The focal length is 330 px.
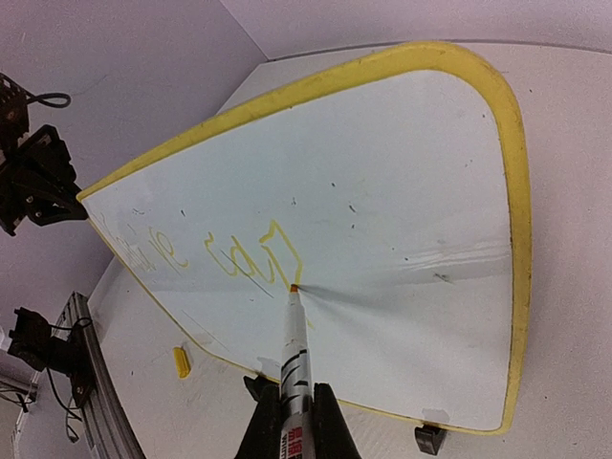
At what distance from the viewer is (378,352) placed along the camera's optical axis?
0.474ft

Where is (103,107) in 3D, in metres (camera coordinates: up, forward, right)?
(0.258, 0.576, -0.409)

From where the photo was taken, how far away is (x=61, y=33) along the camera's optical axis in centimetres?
46.3

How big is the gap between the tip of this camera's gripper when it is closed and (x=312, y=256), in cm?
4.8

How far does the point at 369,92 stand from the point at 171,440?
1.330 ft

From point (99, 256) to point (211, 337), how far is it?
549 mm

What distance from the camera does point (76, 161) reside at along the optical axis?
57.1cm

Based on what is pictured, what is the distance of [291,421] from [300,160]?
0.071m

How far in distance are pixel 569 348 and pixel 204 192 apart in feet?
0.815

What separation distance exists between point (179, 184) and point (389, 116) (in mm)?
97

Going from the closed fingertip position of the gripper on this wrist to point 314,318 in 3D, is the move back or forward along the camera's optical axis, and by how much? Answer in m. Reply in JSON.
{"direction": "forward", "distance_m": 0.058}

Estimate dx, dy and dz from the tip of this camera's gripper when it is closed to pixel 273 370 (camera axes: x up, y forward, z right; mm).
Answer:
(-62, 156, -23)

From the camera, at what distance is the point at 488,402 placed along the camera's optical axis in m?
0.126

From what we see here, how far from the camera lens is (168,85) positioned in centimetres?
65.3

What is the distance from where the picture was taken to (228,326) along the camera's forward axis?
22.4 centimetres

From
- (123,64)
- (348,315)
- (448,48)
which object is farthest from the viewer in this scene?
(123,64)

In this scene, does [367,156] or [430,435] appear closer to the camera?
[367,156]

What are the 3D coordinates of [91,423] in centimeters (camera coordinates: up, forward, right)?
(-31.1, 39.5, -33.5)

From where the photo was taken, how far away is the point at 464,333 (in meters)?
0.104

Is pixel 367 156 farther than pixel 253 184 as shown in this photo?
No

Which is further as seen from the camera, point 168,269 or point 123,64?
point 123,64

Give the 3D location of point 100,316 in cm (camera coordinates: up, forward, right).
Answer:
(-17.1, 56.3, -39.6)

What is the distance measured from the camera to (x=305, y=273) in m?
0.128

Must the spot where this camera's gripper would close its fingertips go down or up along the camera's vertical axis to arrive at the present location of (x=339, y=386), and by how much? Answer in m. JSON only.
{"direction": "down", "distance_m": 0.053}

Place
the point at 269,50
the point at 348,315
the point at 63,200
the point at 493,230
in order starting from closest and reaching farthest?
the point at 493,230, the point at 348,315, the point at 63,200, the point at 269,50

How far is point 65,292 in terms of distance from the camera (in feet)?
2.037

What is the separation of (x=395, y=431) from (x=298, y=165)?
21.5cm
